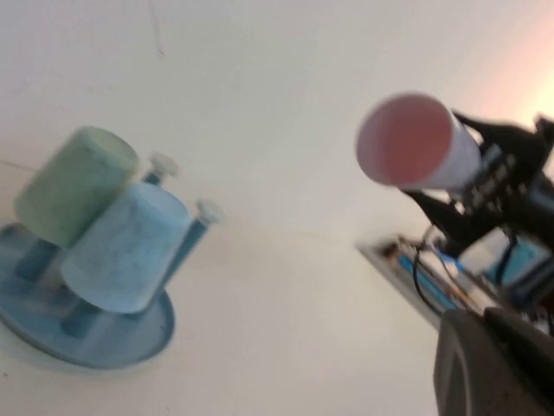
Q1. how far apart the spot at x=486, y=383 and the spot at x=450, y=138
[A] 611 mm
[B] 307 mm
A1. [B]

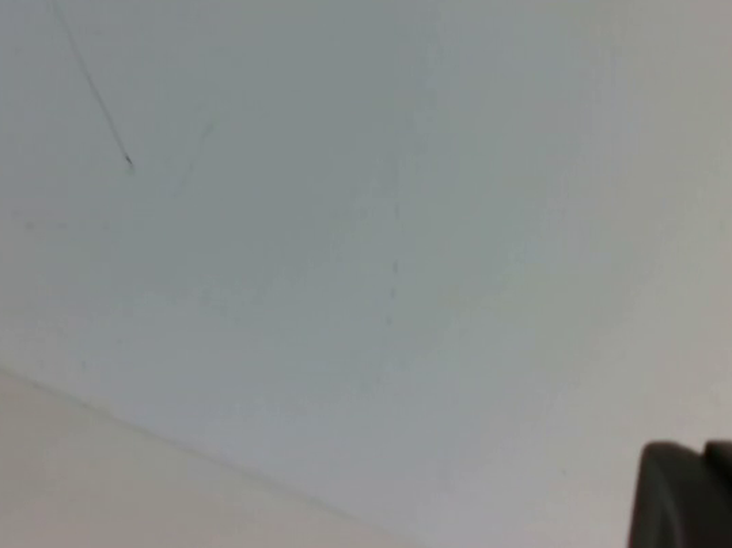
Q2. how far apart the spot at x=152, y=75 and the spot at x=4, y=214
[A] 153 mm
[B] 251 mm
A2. [A]

